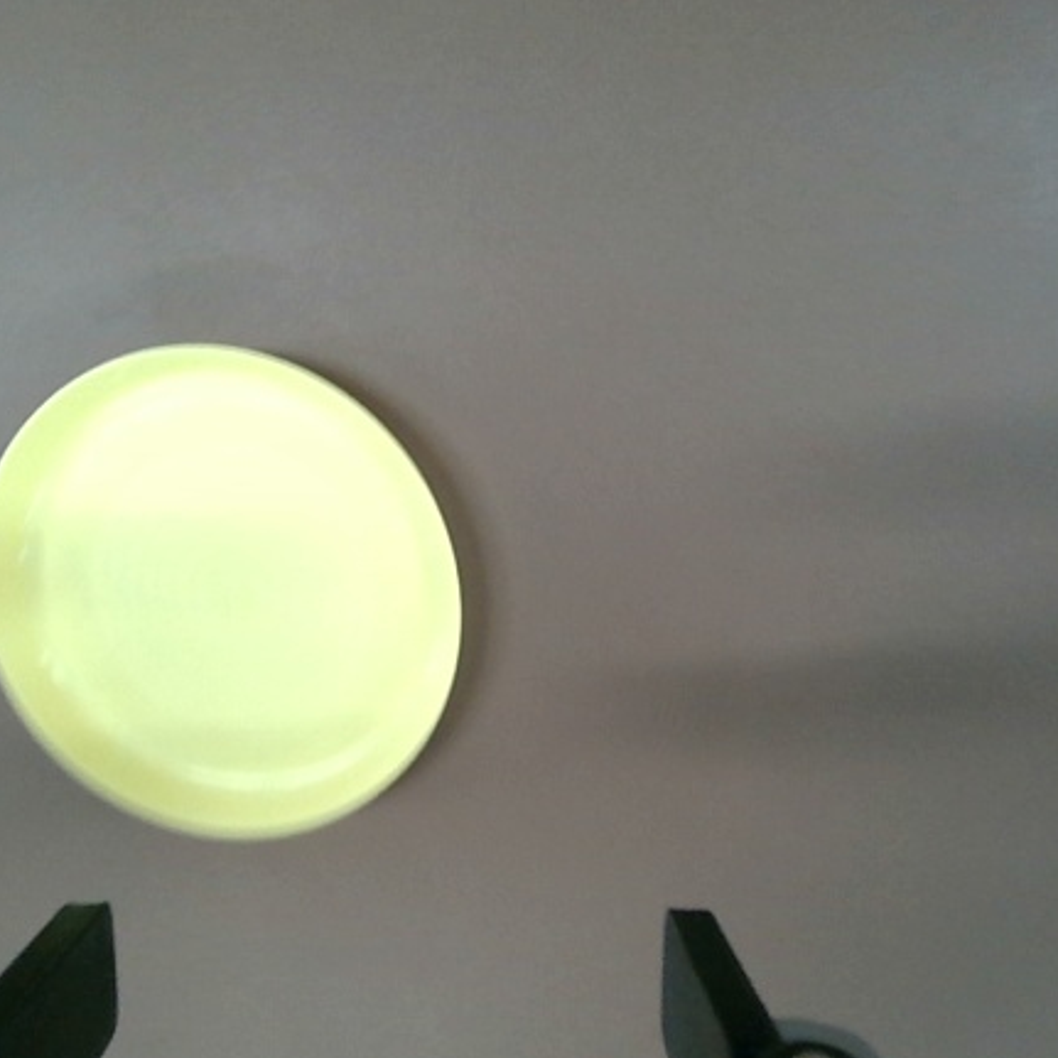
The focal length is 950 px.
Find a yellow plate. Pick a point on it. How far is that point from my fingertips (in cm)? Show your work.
Where the fingertips would meet: pixel (400, 933), depth: about 16.4 cm
Yellow plate: pixel (219, 602), depth: about 35.7 cm
Ahead = object depth - fingertip depth = 35.7 - 16.4 = 19.3 cm
Right of the fingertips: about -8.0 cm
Down from the fingertips: about -5.4 cm
Straight-line distance = sqrt(ahead^2 + right^2 + down^2) = sqrt(19.3^2 + (-8.0)^2 + (-5.4)^2) = 21.6 cm
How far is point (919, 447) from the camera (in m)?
0.313
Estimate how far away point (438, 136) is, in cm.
31.1
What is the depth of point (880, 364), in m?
0.308
